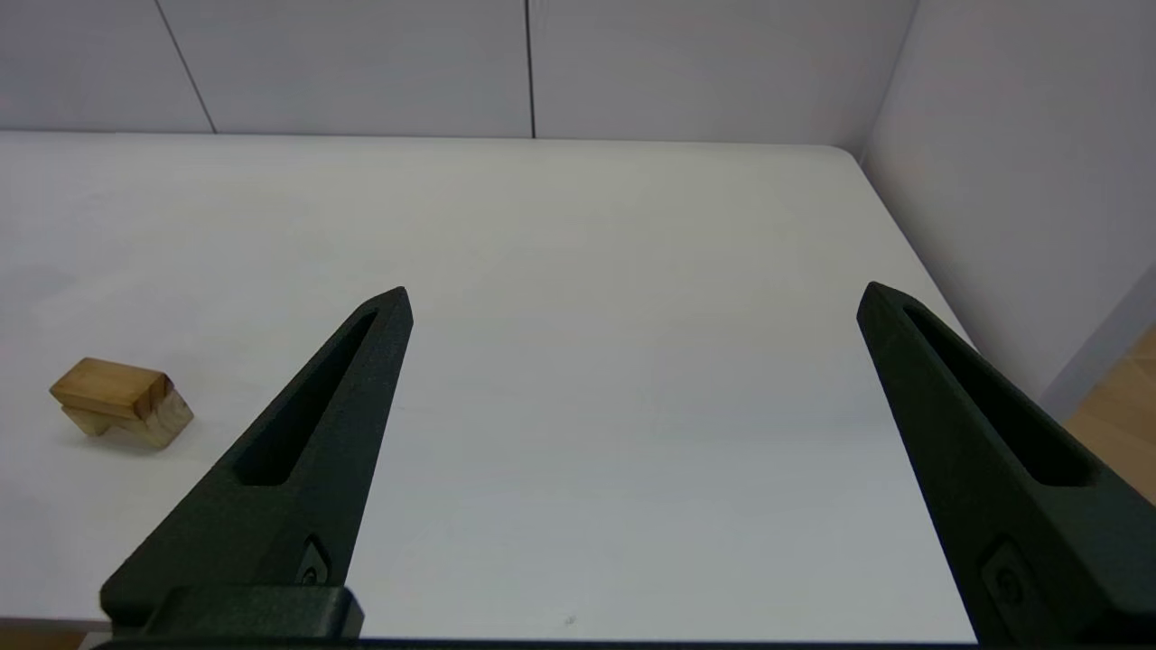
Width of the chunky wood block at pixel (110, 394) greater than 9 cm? Nope.
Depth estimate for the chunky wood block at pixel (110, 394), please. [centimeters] It's 34.9 cm away.
